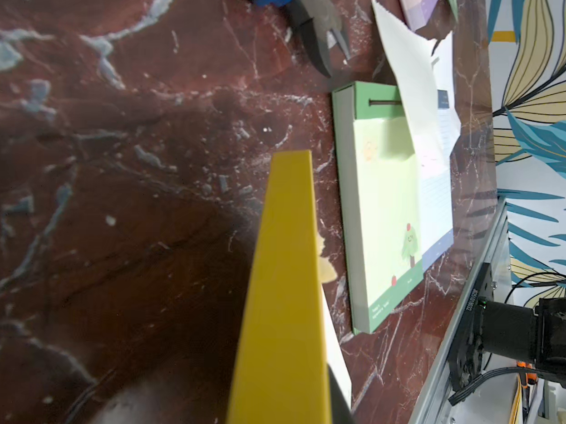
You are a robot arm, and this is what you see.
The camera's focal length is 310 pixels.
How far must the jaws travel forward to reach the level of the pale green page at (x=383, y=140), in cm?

13.2cm from the fingertips.

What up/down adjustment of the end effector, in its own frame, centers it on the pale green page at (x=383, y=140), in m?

Move 0.032m up.

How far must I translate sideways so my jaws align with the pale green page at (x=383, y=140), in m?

0.061m right.

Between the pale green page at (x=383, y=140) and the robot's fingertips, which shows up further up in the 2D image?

The pale green page at (x=383, y=140) is further up in the 2D image.

